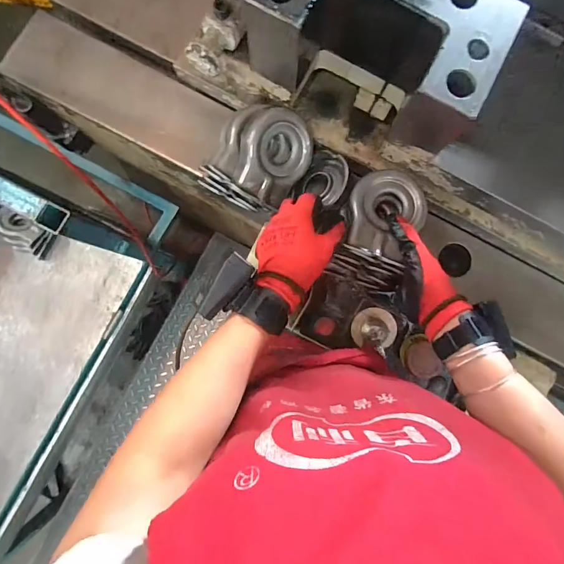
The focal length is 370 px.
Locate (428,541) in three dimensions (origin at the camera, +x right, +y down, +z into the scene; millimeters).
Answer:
(68, 119, 175)

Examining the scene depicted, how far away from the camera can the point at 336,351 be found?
43.7 cm

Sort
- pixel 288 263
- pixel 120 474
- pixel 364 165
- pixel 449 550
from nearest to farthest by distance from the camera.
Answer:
1. pixel 449 550
2. pixel 120 474
3. pixel 288 263
4. pixel 364 165

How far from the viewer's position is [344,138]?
514 millimetres

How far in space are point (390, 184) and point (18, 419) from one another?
0.984 meters

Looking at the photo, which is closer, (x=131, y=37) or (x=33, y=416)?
(x=131, y=37)

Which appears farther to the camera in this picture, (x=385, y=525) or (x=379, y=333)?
(x=379, y=333)

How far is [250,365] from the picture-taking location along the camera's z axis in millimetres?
370

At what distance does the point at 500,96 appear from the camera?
0.449 metres

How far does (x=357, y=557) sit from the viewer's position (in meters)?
0.171

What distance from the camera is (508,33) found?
322 millimetres

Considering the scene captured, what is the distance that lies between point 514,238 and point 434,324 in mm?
216

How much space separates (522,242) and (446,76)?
0.299m

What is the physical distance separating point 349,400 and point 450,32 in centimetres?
35.2

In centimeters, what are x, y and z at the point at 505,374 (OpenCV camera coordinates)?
(22.3, 9.0, 36.3)

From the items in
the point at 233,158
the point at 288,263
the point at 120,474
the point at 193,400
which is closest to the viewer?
the point at 120,474

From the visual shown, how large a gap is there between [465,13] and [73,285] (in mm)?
953

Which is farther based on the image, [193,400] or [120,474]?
[193,400]

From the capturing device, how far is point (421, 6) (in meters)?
0.323

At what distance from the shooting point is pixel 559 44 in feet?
1.377

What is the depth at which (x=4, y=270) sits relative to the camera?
0.932m

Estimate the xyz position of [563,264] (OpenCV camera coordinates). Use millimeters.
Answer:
(402, -27, 507)

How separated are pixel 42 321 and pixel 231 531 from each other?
0.930 metres
